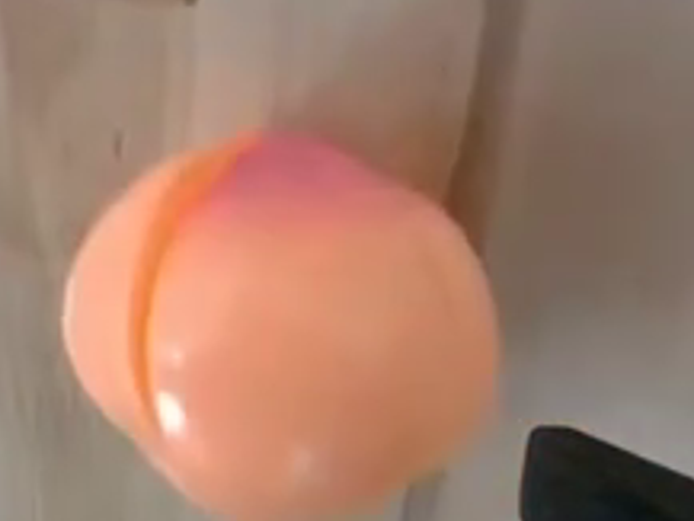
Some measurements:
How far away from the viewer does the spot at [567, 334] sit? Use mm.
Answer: 175 mm
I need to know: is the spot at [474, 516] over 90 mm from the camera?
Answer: yep
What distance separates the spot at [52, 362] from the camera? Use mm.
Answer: 181 mm
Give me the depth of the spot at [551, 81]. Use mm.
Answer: 159 mm
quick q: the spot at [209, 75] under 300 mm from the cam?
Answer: yep
